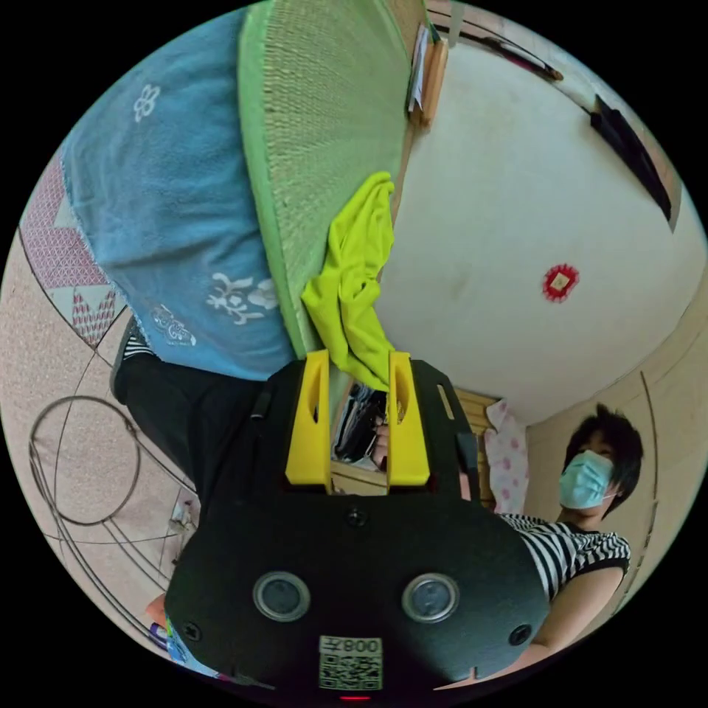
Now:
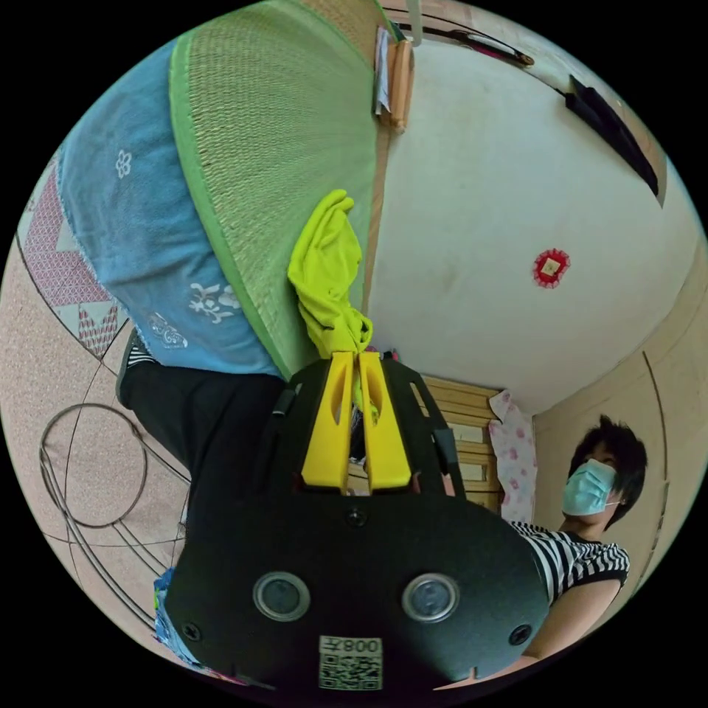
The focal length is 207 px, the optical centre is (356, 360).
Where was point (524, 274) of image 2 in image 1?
[534, 287]
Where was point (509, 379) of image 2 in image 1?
[508, 390]
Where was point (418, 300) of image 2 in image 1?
[425, 305]
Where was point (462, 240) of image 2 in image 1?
[476, 249]
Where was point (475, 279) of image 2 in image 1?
[485, 288]
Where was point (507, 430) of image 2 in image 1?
[501, 439]
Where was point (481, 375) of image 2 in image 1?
[480, 383]
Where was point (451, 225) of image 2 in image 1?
[467, 232]
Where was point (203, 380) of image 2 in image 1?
[213, 385]
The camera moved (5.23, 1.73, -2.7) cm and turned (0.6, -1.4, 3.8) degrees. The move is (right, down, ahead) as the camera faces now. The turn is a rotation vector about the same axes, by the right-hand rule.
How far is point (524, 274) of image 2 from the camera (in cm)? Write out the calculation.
Same point in image 1: (534, 287)
Lens distortion: too large to triangulate
Depth by eye ≈ 93.7 cm
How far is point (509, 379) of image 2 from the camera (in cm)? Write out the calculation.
Same point in image 1: (508, 390)
Lens distortion: too large to triangulate
Depth by eye ≈ 181.3 cm
